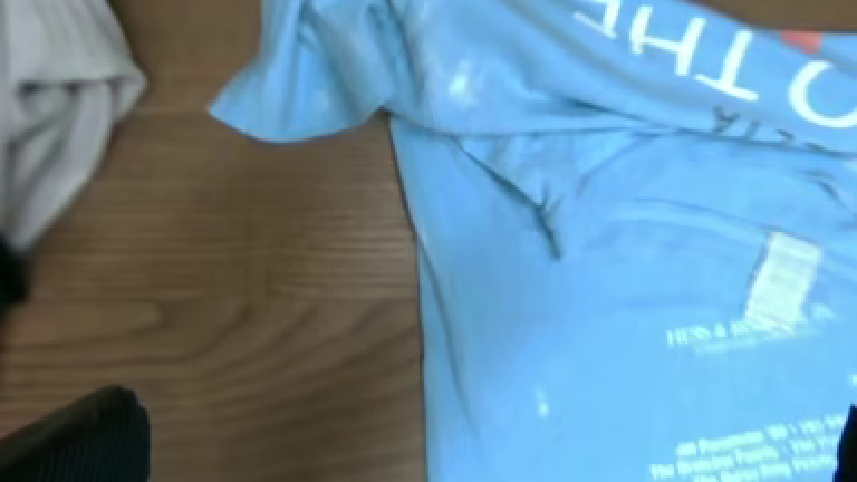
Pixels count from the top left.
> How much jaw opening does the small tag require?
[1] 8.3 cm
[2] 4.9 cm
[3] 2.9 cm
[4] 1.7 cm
3
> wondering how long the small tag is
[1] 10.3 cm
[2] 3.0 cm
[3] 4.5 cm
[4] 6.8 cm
3
